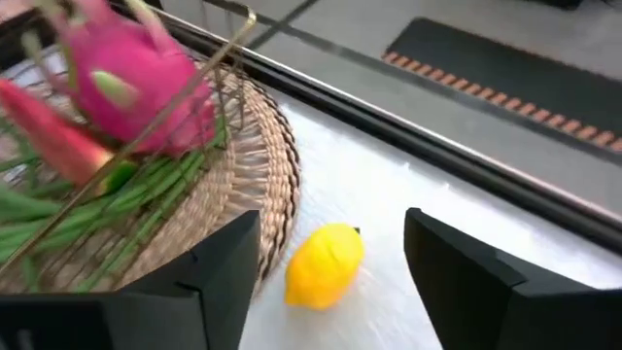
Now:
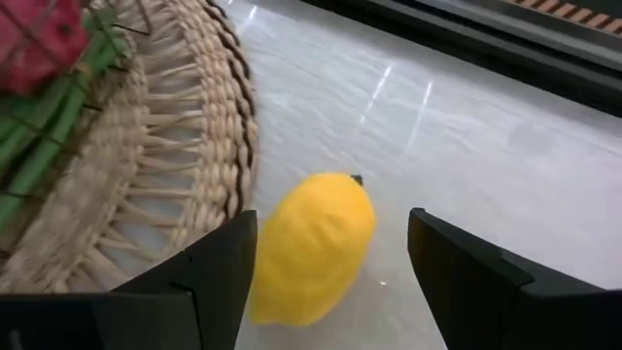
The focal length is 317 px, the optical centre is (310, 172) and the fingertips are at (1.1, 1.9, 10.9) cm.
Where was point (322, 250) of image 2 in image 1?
[332, 263]
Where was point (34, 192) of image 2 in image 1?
[163, 216]
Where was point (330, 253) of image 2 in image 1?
[336, 265]
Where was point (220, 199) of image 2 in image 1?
[272, 234]
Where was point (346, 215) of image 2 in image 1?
[348, 247]
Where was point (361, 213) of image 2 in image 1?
[357, 247]
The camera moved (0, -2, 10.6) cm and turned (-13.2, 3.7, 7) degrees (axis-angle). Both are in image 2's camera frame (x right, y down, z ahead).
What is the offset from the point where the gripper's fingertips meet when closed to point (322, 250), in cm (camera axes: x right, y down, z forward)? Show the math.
Same point in image 1: (332, 263)
Lens distortion: small
Without the rotation = (332, 263) rotated by (13.2, -3.7, -7) degrees = (317, 186)
Parallax in y = 186 - 250 = -64 px
Pixels from centre = 186 - 172 = 14 px
Depth = (focal length * move down - pixels from centre * move ahead) / parallax = (317 * (-2) - 14 * 10.6) / (-64) = (-634 - 148.4) / (-64) = -782.4 / (-64) = 12.2 cm
Right of the camera = (x - centre x) * depth / focal length = (322 - 310) * 12.2 / 317 = 0.5 cm
Down from the camera = (y - centre y) * depth / focal length = (250 - 172) * 12.2 / 317 = 3.0 cm
Offset = (right, down, depth) - fingertips = (0.5, 3.0, 12.2) - (1.1, 1.9, 10.9) = (-0.6, 1.1, 1.3) cm
Would closing now pinch that exact spot? maybe
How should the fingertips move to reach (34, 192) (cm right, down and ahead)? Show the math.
Same point in image 1: (163, 216)
Lens distortion: small
Without the rotation = (163, 216) rotated by (13.2, -3.7, -7) degrees = (141, 162)
Parallax in x = 141 - 34 = 107 px
Pixels from centre = 141 - 310 = -169 px
Depth = (focal length * move right - pixels from centre * move ahead) / parallax = (317 * 0 - (-169) * 10.6) / 107 = (0 - (-1791.4)) / 107 = 1791.4 / 107 = 16.7 cm
Right of the camera ≈ -14.7 cm
Down from the camera ≈ 1.1 cm
Offset = (right, down, depth) - fingertips = (-14.7, 1.1, 16.7) - (1.1, 1.9, 10.9) = (-15.8, -0.8, 5.8) cm
Would closing now pinch that exact spot? no
